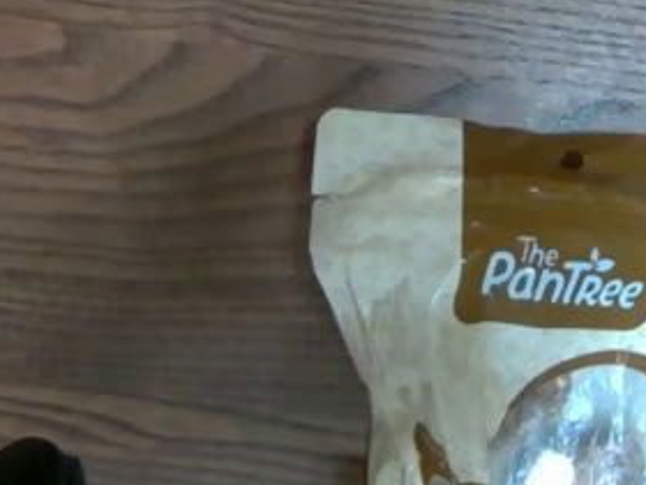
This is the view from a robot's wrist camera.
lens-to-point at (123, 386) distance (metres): 0.272
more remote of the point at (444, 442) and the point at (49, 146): point at (49, 146)
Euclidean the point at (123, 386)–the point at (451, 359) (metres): 0.121
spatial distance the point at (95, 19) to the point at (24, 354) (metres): 0.116
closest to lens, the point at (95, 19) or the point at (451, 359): point at (451, 359)
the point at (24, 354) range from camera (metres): 0.274
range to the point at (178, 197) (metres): 0.259
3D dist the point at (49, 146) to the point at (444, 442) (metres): 0.160
